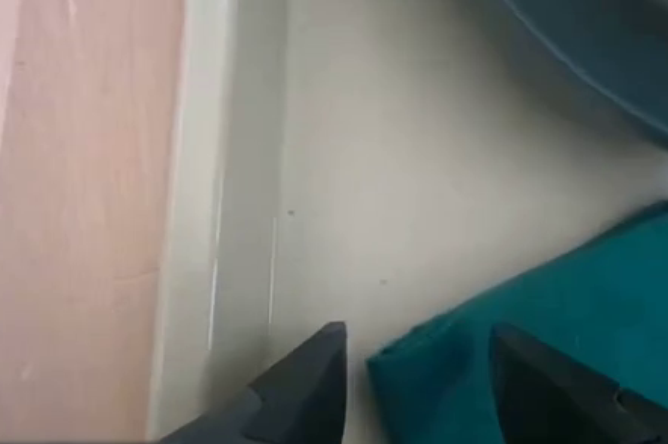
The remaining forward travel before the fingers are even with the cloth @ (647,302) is 2.5 cm.
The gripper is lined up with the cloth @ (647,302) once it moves 6.3 cm to the right and 0.0 cm up.
